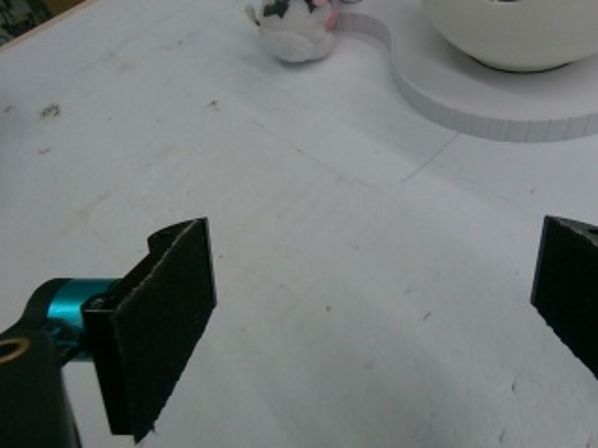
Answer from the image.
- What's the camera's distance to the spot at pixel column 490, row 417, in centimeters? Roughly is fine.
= 14
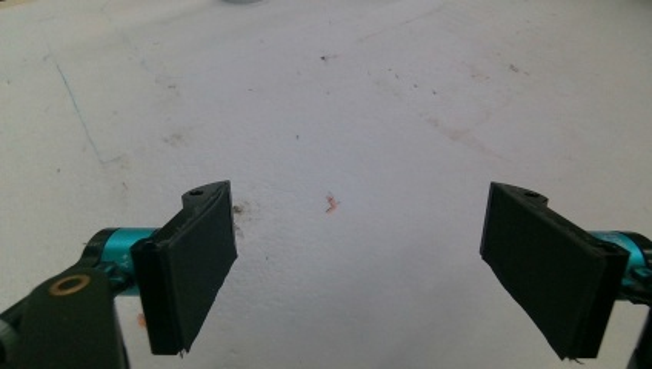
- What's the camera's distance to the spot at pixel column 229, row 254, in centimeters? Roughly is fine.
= 10
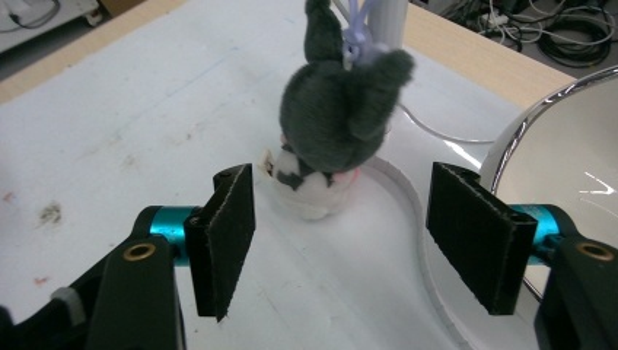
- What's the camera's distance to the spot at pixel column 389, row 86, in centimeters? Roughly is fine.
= 14
